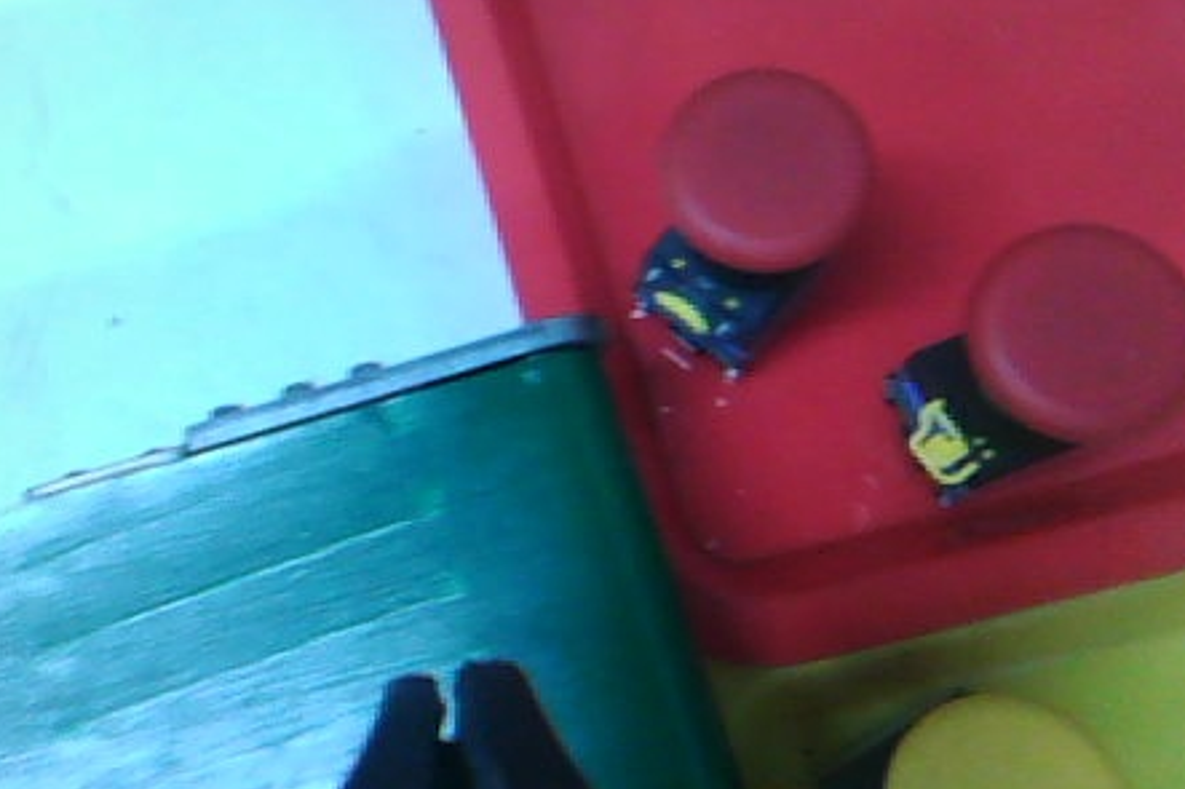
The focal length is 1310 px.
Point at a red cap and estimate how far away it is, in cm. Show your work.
Position in the image: (1087, 319)
Edges: (1050, 228), (1118, 431)
Size in pixels = √((1118 - 1050)² + (431 - 228)²) = 214 px
Real size ≈ 3.6 cm
Depth = focal length × real size / size in pixels = 1310 × 3.6 / 214 = 22.0 cm
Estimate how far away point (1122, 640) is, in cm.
28.3
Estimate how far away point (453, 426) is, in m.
0.24
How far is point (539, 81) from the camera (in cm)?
31.8
